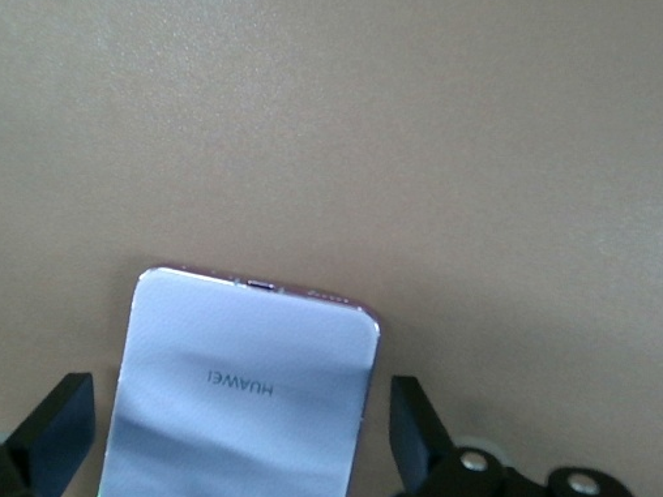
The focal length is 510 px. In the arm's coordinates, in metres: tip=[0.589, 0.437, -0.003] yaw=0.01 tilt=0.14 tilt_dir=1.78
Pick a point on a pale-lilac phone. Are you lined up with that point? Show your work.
Pale-lilac phone: at (236, 410)
Going straight down, the gripper lands at: (246, 387)
Gap right in the picture ~ -0.002 m
Gap up in the picture ~ -0.003 m
Picture right, in the arm's axes = (cos(yaw), sin(yaw)) = (cos(0.01), sin(0.01)) = (1.000, 0.010)
Picture up, in the arm's axes = (-sin(yaw), cos(yaw)) = (-0.010, 1.000)
Move = gap right * picture right + gap up * picture up = -0.002 * (1.000, 0.010) + (-0.003) * (-0.010, 1.000) = (-0.002, -0.003) m
Target = tip + move = (0.589, 0.437) + (-0.002, -0.003) = (0.587, 0.434) m
Distance to move = sqrt((-0.002)**2 + (-0.003)**2) = 0.004 m
Lined up (within 0.02 m)? 0.004 < 0.02, so yes
